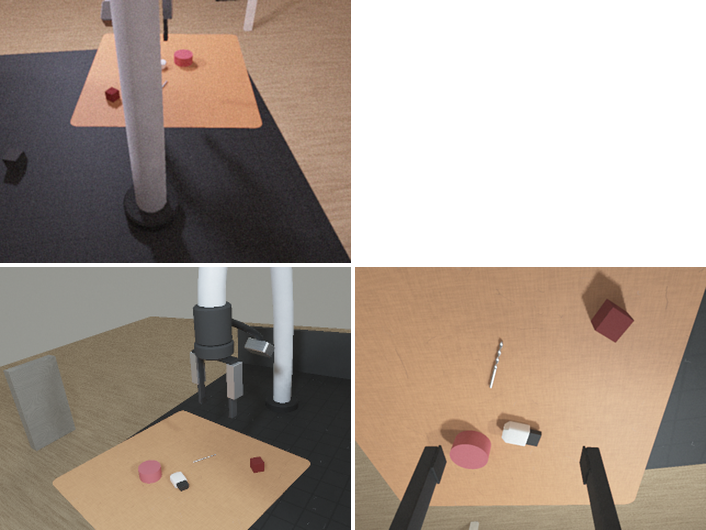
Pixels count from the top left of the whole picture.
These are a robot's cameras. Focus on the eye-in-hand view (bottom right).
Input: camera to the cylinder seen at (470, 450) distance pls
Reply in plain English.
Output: The distance from the camera to the cylinder seen at (470, 450) is 30.6 cm.
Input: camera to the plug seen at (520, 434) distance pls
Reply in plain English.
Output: The distance from the camera to the plug seen at (520, 434) is 29.7 cm.
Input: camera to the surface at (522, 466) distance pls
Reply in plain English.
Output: The distance from the camera to the surface at (522, 466) is 36.0 cm.
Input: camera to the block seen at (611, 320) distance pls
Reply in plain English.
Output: The distance from the camera to the block seen at (611, 320) is 20.2 cm.
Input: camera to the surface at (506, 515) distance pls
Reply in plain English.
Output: The distance from the camera to the surface at (506, 515) is 224.2 cm.
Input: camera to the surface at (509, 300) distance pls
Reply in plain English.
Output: The distance from the camera to the surface at (509, 300) is 21.7 cm.
